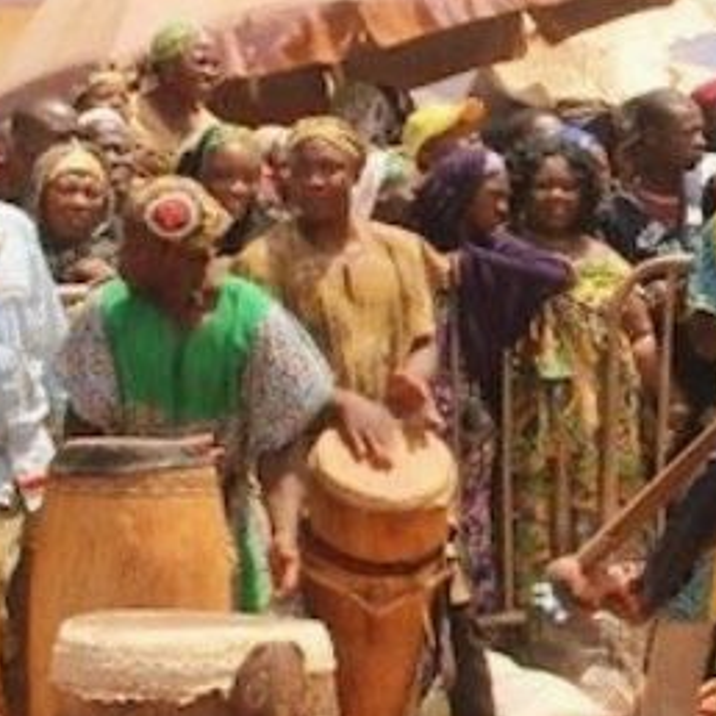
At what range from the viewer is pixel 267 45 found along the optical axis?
10.4 metres

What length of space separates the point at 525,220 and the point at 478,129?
132 centimetres

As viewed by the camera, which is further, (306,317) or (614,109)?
(614,109)

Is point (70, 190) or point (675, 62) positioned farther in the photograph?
point (675, 62)

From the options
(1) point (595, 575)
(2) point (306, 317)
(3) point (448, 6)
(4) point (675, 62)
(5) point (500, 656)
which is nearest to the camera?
(1) point (595, 575)

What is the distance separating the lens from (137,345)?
662cm

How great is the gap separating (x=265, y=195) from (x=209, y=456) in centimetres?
202

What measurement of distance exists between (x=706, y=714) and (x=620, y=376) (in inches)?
36.1

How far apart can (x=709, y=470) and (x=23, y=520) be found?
1814mm

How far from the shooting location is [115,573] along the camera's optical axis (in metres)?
6.32

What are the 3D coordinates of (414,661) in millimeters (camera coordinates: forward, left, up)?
(7169, -121, -647)

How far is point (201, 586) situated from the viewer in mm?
6352

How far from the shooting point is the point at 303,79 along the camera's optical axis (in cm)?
1123

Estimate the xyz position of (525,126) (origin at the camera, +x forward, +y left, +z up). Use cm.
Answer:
(892, -45, 62)

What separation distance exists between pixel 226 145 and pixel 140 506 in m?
1.98

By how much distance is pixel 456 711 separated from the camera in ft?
24.4

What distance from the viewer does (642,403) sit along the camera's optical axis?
9048 mm

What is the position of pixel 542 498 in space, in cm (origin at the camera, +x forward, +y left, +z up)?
(888, -49, -37)

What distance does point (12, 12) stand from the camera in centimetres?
4626

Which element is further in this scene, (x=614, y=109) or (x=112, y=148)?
(x=614, y=109)

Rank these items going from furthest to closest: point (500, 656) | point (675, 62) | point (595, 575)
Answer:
point (675, 62) > point (500, 656) > point (595, 575)

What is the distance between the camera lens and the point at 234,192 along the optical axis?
8.09 m

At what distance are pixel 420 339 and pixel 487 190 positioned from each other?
955mm
